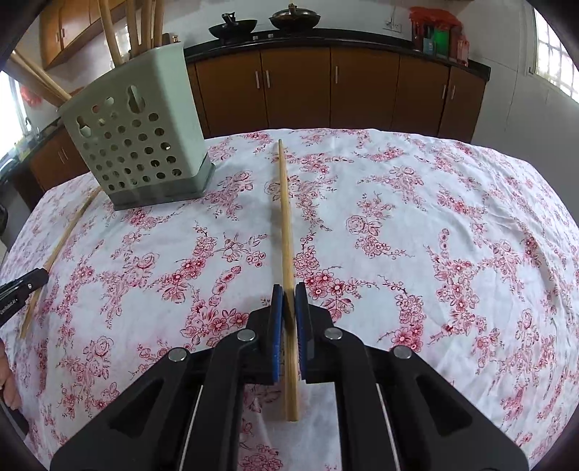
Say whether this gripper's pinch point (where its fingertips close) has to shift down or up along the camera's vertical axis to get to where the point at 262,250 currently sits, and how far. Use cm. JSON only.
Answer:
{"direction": "up", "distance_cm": 2.6}

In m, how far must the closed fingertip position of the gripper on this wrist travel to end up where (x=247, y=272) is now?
0.03

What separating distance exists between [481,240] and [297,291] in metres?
0.17

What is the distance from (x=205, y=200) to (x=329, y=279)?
0.437 ft

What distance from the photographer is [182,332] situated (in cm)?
11.6

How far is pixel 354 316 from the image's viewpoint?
0.391 feet

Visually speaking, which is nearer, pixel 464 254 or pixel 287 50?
pixel 464 254

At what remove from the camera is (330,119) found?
120.4cm

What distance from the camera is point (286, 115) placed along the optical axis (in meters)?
1.19

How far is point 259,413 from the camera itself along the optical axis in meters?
0.09

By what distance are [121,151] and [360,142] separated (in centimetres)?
26.4

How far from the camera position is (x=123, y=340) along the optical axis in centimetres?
10.9

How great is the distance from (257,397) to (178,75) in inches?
8.88

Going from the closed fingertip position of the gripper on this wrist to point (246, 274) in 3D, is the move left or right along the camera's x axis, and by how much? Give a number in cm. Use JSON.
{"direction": "left", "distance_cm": 2.8}

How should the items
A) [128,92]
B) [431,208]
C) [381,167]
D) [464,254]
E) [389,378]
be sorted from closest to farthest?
[389,378]
[128,92]
[464,254]
[431,208]
[381,167]

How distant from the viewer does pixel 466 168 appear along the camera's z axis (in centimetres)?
21.9

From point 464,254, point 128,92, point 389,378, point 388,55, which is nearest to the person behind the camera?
point 389,378

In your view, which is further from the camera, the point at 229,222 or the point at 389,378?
the point at 229,222

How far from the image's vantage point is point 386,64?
0.90m

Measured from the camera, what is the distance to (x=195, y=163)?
0.18 meters

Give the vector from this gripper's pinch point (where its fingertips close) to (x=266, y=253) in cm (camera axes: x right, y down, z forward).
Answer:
(-1.7, -2.4, 2.4)

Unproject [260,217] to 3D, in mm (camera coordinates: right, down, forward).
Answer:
(-23, -14, 176)

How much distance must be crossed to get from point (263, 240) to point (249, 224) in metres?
0.02

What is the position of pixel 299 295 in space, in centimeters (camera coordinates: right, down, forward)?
(0.5, 2.9, 10.6)

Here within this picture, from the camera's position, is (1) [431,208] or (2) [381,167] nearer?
(1) [431,208]

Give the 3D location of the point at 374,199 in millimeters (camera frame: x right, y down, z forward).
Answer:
(75, -31, 184)

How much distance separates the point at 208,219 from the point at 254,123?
124.5 cm
